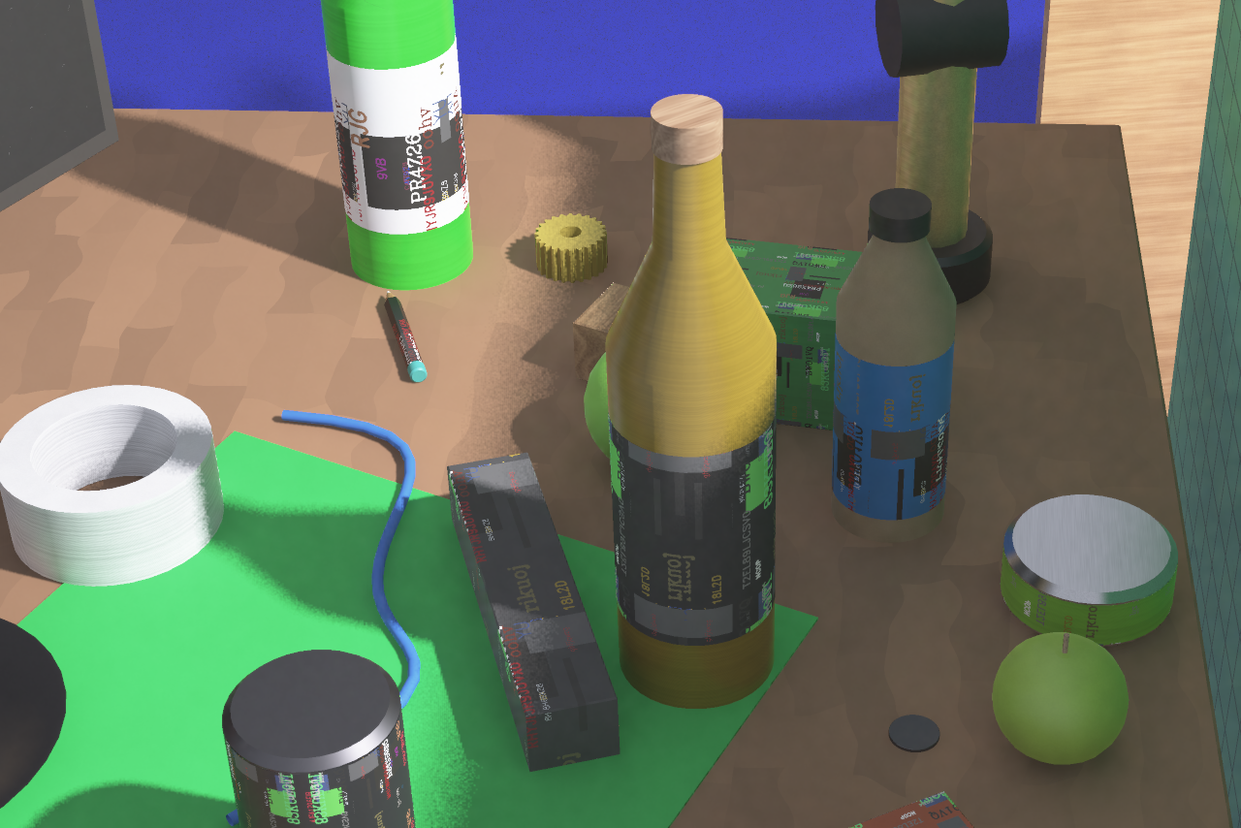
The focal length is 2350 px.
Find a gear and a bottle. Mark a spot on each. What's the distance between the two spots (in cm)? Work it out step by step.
Gear: at (571, 247), depth ≈ 142.2 cm
Bottle: at (692, 438), depth ≈ 102.6 cm
Offset across the image ≈ 12.7 cm
Depth offset = 142.2 - 102.6 = 39.6 cm
Total distance = √(offset across the image² + depth offset²) = √(12.7² + 39.6²) = 41.6 cm
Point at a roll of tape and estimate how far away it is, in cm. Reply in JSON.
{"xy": [119, 518], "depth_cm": 118.6}
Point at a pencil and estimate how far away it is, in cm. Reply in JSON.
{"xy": [405, 338], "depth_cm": 137.1}
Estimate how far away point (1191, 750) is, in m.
1.087
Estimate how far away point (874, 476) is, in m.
1.196
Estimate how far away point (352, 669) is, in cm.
98.5
